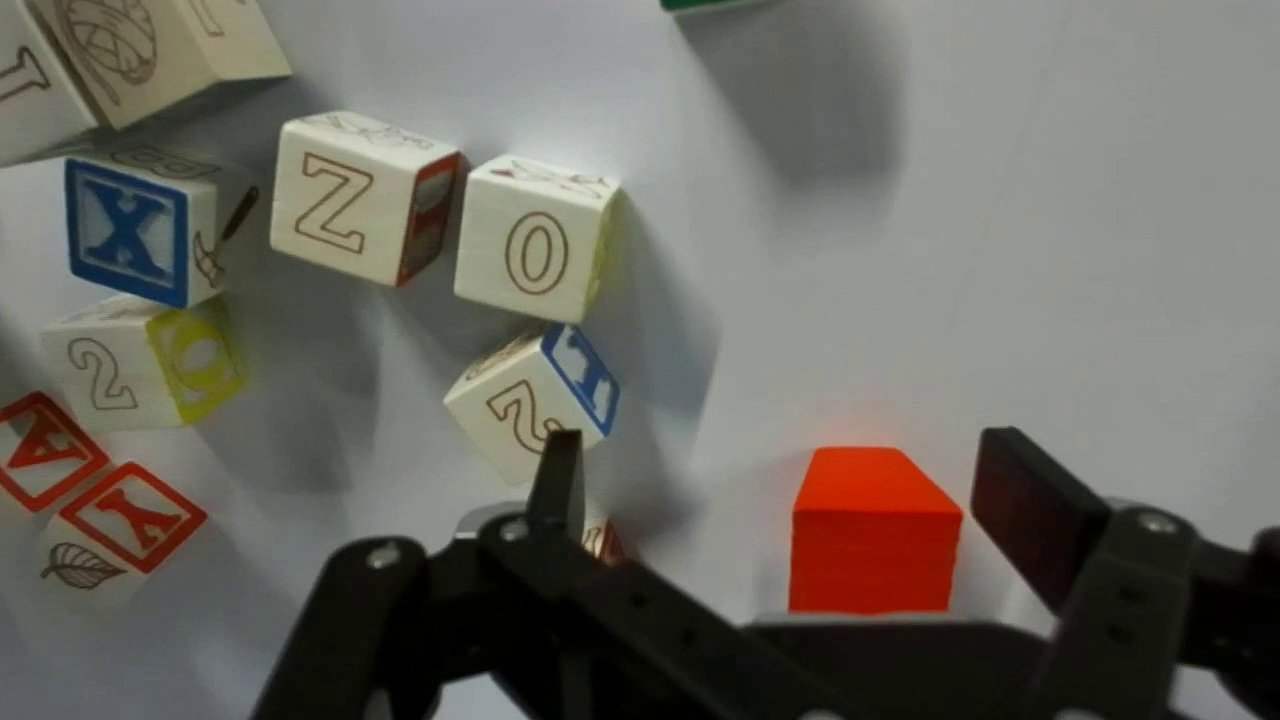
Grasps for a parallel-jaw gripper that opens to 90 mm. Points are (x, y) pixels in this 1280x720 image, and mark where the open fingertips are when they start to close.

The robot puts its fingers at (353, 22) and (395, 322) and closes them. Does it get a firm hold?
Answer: Yes

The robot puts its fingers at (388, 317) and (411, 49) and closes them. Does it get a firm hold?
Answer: Yes

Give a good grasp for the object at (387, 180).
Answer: [[314, 301], [477, 52]]

